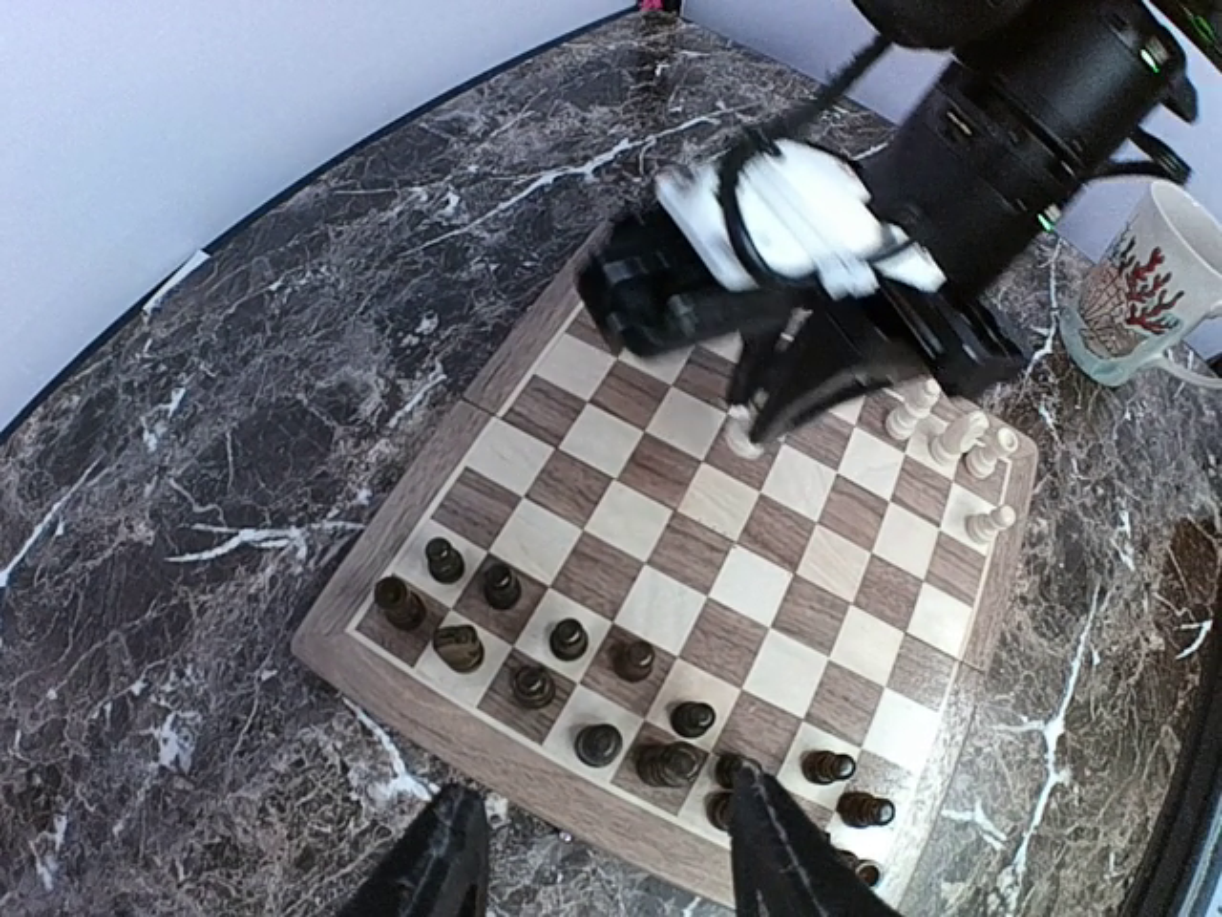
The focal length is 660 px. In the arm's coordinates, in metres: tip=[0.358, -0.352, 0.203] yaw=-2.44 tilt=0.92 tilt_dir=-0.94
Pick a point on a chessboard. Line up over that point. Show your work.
Chessboard: at (808, 587)
Where the gripper would land: (569, 797)
Offset right in the image ≈ 0.106 m
Offset up in the image ≈ 0.087 m
Image right, in the arm's axes = (cos(yaw), sin(yaw)) = (cos(-2.44), sin(-2.44)) = (-0.764, -0.645)
Image up, in the arm's axes = (-sin(yaw), cos(yaw)) = (0.645, -0.764)
Move = offset right * image right + offset up * image up = 0.106 * (-0.764, -0.645) + 0.087 * (0.645, -0.764) = (-0.025, -0.135) m
New position = tip + move = (0.358, -0.352) + (-0.025, -0.135) = (0.333, -0.487) m
Length of the move = sqrt((-0.025)^2 + (-0.135)^2) = 0.137 m
Lined up before moving (within 0.02 m)? 0.137 >= 0.02, so no
